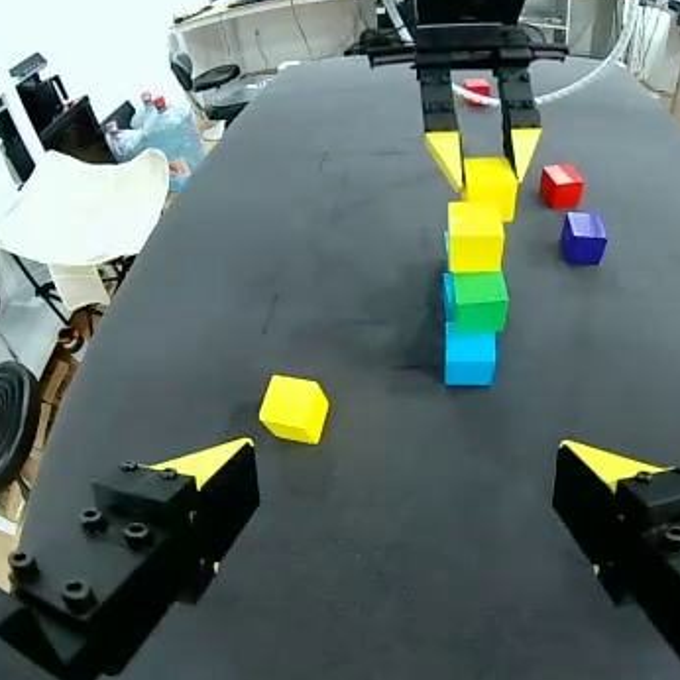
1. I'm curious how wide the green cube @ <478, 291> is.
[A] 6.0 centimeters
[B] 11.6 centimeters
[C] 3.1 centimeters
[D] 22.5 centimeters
[C] 3.1 centimeters
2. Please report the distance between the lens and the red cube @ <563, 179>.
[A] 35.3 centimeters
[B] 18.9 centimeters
[A] 35.3 centimeters
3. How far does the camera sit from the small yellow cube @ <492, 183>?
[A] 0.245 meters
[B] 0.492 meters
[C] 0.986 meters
[A] 0.245 meters
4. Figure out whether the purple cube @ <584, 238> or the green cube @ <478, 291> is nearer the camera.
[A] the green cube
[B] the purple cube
[A] the green cube
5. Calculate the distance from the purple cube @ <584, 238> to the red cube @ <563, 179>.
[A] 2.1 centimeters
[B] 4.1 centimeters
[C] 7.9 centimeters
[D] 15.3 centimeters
[C] 7.9 centimeters
